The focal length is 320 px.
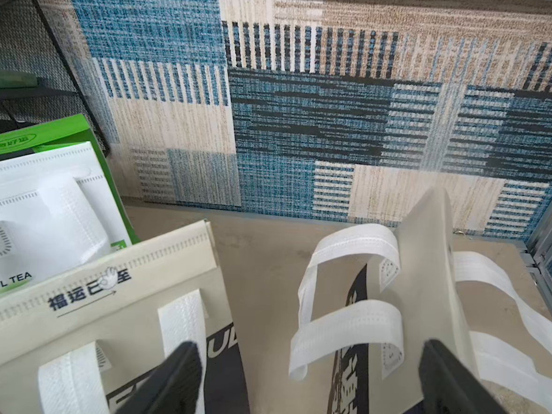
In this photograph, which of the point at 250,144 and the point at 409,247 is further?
the point at 250,144

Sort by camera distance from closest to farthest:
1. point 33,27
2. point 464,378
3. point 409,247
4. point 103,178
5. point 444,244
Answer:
point 464,378 < point 444,244 < point 409,247 < point 103,178 < point 33,27

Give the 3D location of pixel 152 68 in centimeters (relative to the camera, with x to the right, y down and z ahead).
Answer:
(-18.9, -20.2, 50.5)

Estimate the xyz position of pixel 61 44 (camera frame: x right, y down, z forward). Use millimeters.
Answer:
(-323, -233, 507)

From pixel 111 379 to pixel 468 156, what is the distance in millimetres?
529

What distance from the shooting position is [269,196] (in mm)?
617

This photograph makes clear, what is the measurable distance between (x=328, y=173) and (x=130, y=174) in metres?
0.381

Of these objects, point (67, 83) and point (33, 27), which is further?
point (67, 83)

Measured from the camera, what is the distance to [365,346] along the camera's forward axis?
9.61 inches

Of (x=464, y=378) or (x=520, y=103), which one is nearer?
(x=464, y=378)

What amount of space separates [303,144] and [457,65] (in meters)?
0.257

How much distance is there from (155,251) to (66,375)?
8.2 centimetres

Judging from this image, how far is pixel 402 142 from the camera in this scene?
0.497 m

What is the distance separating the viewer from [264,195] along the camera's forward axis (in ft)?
2.032

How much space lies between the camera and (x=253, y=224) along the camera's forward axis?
0.607 m

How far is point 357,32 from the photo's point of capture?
1.345 feet

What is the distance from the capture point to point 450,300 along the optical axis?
0.508 feet

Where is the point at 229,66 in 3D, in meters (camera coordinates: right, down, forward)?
(-0.069, -0.199, 0.479)

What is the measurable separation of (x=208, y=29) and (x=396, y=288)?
1.351 feet

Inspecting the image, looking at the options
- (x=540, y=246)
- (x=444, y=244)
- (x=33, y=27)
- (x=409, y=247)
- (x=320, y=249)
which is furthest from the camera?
(x=540, y=246)

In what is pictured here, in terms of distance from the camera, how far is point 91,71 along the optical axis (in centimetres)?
52.8

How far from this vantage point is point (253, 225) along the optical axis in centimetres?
60.7

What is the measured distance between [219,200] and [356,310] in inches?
19.28
